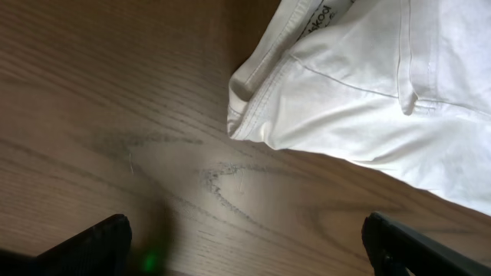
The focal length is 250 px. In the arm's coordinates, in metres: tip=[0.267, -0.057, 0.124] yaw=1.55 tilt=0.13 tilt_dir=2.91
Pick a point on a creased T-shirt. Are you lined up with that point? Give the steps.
Creased T-shirt: at (360, 84)
Spot straight below the gripper: (242, 133)
Gap right in the picture ≈ 0.090 m
Gap up in the picture ≈ 0.041 m
Picture right, in the arm's axes = (cos(yaw), sin(yaw)) = (cos(1.55), sin(1.55)) = (0.021, 1.000)
Picture up, in the arm's axes = (-sin(yaw), cos(yaw)) = (-1.000, 0.021)
Move = gap right × picture right + gap up × picture up = 0.090 × (0.021, 1.000) + 0.041 × (-1.000, 0.021) = (-0.039, 0.091) m
Goal = tip + move = (0.267, -0.057) + (-0.039, 0.091) = (0.228, 0.034) m
Distance to move = √((-0.039)² + 0.091²) = 0.099 m
Lined up (within 0.02 m)? 0.099 ≥ 0.02, so no
